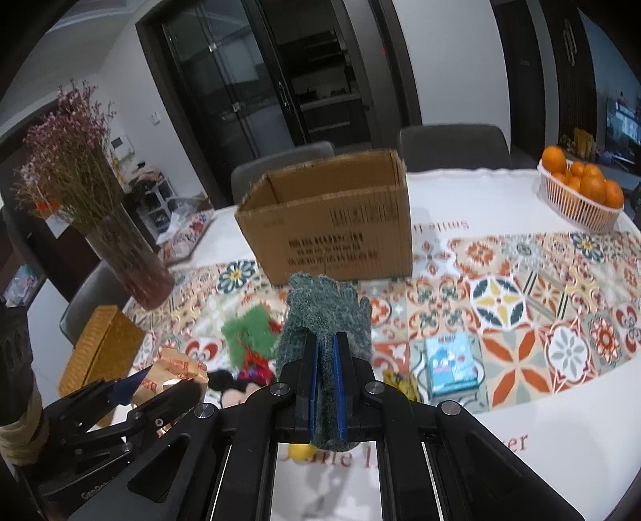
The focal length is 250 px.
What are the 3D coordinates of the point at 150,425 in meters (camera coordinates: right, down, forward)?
(-0.095, 0.082, 0.091)

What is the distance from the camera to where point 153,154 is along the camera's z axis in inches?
56.81

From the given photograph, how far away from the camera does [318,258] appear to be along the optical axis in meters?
0.36

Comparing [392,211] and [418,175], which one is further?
[418,175]

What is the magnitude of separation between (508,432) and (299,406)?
0.845 feet

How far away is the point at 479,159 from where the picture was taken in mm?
569

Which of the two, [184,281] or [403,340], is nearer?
[403,340]

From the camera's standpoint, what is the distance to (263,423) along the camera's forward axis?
6.2 centimetres

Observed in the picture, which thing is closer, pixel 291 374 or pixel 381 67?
pixel 291 374

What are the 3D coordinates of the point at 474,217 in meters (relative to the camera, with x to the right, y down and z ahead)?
(0.298, -0.117, 0.416)

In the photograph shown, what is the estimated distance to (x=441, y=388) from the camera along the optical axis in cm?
21.2

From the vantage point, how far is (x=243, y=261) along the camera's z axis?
1.686 feet

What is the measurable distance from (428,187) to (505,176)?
248 millimetres

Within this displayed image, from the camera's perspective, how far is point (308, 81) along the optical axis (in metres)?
2.73

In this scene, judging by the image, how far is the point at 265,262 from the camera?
0.38m

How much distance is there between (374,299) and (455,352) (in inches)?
5.78

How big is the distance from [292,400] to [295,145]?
1.64 m

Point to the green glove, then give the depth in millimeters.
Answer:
(325, 320), 123 millimeters
